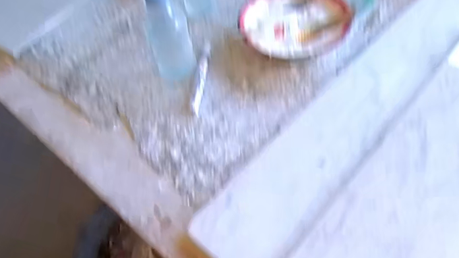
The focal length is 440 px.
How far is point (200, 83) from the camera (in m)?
0.679
